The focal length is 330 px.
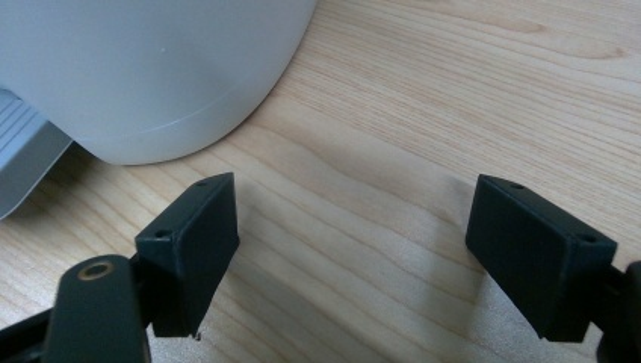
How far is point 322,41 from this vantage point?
0.491 feet

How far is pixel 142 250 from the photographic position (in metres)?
0.06

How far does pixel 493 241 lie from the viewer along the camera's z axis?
8.1 cm

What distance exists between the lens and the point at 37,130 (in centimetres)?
9.0

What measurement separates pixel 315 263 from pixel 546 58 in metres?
0.14

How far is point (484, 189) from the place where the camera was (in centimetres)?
8.4

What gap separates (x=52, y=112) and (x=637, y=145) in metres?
0.19

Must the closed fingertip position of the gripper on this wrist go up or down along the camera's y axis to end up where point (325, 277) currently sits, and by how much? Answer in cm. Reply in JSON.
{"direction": "down", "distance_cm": 2.1}

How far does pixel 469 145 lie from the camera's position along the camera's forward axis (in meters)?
0.12

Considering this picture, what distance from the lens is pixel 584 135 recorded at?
12.4cm

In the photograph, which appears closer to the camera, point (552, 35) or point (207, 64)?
point (207, 64)

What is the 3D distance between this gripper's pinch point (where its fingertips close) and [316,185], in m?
0.01

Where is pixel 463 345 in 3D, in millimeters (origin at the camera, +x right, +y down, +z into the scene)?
(40, 46, 91)

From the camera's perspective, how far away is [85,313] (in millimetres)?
50

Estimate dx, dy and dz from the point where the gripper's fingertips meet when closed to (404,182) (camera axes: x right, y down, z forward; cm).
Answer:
(2.1, -0.8, 0.3)

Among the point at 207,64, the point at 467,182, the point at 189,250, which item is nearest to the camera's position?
the point at 189,250

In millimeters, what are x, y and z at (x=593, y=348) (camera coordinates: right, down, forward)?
(67, 41, 80)

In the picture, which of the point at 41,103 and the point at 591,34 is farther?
the point at 591,34

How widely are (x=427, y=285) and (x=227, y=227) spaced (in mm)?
61

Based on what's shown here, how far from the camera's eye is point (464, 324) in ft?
0.31

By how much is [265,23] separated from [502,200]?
3.49 inches

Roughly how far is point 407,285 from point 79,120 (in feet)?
0.34

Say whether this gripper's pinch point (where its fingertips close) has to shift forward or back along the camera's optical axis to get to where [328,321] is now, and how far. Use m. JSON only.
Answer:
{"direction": "back", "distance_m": 0.018}

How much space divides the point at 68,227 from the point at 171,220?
0.07 meters

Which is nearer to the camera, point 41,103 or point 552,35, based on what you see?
point 41,103

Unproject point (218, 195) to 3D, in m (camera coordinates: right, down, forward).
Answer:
(-0.025, 0.003, 0.081)

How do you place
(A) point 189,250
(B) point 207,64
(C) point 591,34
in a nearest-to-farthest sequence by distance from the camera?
(A) point 189,250 → (B) point 207,64 → (C) point 591,34
